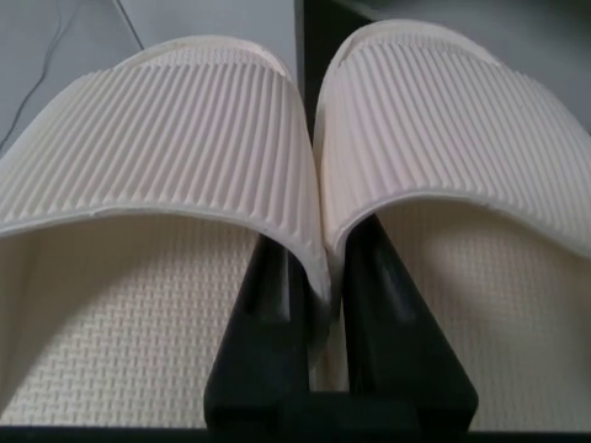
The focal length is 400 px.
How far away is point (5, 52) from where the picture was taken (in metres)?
1.24

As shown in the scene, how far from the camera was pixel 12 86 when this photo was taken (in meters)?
1.19

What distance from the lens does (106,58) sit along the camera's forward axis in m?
1.19

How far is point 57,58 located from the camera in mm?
1216

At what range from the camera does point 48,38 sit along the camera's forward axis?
4.106 ft

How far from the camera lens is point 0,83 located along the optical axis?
1.20 meters

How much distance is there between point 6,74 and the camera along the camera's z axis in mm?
1209
